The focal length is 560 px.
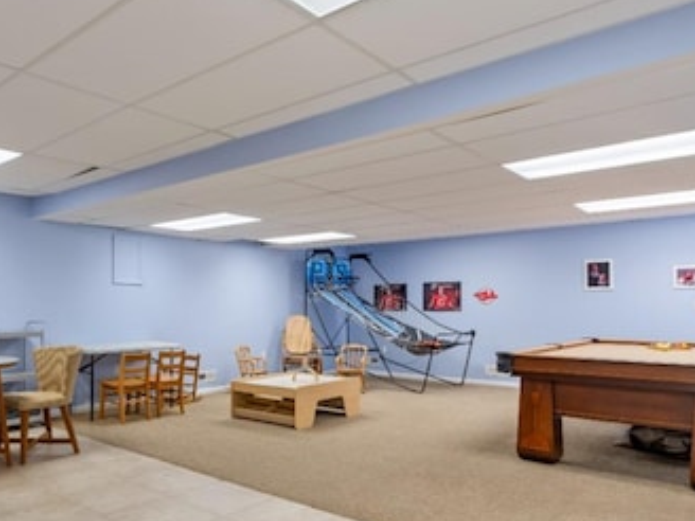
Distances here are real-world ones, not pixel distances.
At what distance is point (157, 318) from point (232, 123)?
4588mm

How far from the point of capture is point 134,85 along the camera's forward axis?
3001 millimetres

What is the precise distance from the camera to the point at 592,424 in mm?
6542

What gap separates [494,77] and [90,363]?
17.8 ft

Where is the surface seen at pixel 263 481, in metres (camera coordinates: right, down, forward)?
(-0.62, 1.60, 3.89)

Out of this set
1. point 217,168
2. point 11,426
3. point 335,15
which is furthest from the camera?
point 11,426

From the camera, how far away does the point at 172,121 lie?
3653 mm

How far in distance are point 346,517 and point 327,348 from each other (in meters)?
7.62

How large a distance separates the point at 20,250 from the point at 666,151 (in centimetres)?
611

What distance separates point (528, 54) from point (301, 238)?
6110 millimetres

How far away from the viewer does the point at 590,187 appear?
6.01 metres

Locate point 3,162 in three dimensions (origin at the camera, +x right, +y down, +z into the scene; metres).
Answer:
(-2.88, -0.84, 4.27)

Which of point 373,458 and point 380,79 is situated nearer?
point 380,79

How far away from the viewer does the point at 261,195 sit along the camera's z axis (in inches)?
212

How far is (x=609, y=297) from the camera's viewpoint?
8.90 metres

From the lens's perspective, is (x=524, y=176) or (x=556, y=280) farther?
(x=556, y=280)

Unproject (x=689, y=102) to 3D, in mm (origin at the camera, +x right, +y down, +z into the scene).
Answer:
(1802, -842, 3646)

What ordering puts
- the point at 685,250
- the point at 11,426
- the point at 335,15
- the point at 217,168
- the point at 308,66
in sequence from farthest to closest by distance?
the point at 685,250
the point at 11,426
the point at 217,168
the point at 308,66
the point at 335,15

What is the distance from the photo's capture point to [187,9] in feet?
7.55

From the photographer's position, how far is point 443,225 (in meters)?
8.23

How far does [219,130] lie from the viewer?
3925mm

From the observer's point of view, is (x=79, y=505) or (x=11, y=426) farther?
(x=11, y=426)

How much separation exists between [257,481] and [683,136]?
3838 millimetres
